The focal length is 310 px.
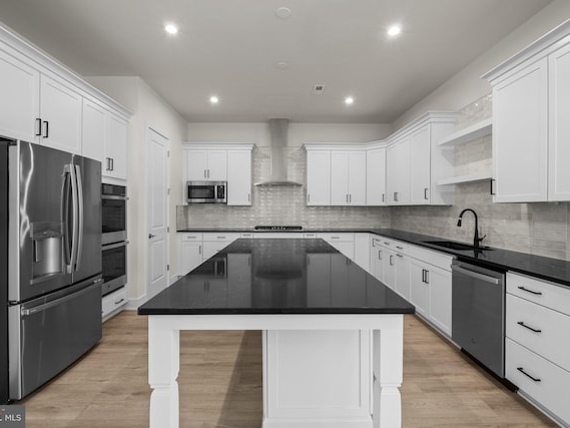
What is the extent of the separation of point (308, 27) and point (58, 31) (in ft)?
7.70

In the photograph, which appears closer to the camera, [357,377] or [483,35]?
[357,377]

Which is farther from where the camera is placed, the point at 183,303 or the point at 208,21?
the point at 208,21

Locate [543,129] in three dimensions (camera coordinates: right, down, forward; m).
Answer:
(1.76, -0.57, 2.20)

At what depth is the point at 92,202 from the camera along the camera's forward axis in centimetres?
278

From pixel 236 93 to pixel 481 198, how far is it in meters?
3.35

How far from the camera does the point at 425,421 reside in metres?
1.95

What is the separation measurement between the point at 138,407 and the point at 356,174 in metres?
4.76

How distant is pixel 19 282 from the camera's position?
1981 mm

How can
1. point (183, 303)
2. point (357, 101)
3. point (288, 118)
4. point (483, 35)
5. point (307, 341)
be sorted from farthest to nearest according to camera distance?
point (288, 118), point (357, 101), point (483, 35), point (307, 341), point (183, 303)

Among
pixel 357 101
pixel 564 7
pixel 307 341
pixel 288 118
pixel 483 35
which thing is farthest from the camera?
pixel 288 118

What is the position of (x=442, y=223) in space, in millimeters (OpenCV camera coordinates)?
(2067, 120, 4209)

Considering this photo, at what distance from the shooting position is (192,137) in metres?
6.02

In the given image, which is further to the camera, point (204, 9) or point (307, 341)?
point (204, 9)

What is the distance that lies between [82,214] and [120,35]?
1759 millimetres

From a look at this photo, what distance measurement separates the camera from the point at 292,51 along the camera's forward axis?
3.30m

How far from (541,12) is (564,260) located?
2.04 meters

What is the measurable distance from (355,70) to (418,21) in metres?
1.03

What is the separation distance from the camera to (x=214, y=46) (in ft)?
10.5

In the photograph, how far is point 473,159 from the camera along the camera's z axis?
355cm

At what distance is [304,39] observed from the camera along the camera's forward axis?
308 cm

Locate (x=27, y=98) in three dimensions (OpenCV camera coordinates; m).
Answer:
(-1.99, -0.89, 2.37)

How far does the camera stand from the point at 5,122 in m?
2.16
